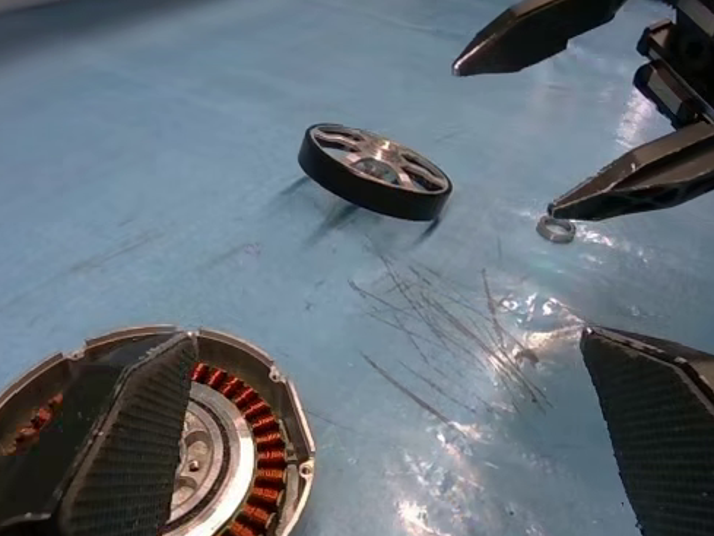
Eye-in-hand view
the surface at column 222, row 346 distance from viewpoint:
17.9 centimeters
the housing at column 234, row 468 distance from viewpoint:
15.3 centimeters
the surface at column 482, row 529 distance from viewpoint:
17.9 centimeters
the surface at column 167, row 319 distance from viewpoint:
24.0 centimeters
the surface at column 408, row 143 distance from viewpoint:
39.4 centimeters
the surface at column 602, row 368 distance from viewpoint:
10.2 centimeters
